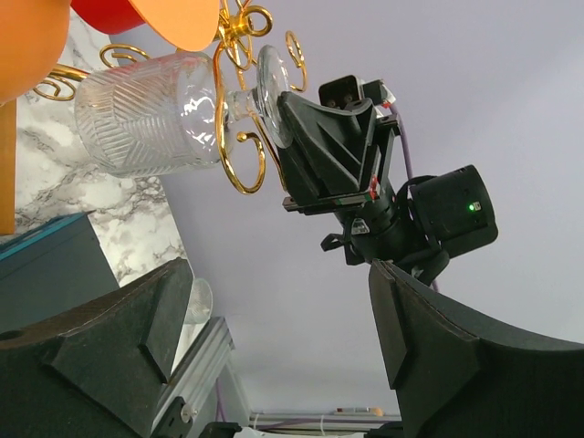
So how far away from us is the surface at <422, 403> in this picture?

91 mm

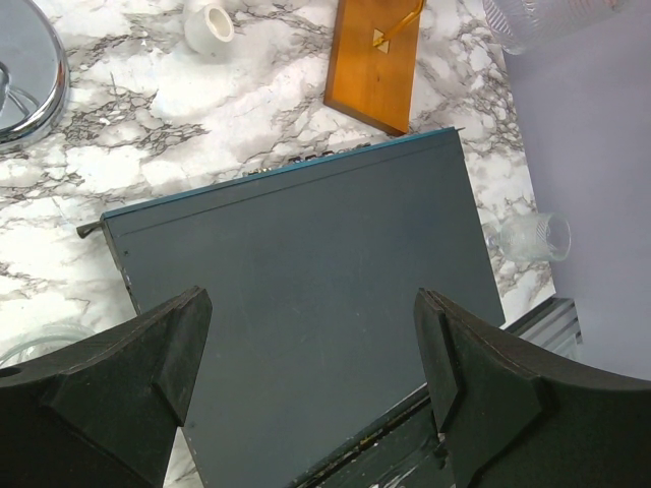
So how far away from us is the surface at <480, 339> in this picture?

94 mm

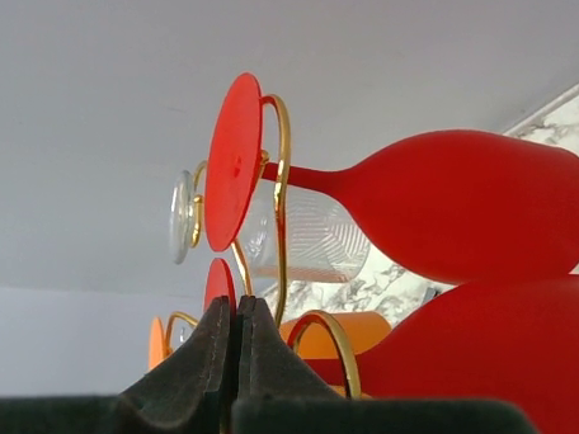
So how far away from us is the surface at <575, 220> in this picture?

233 mm

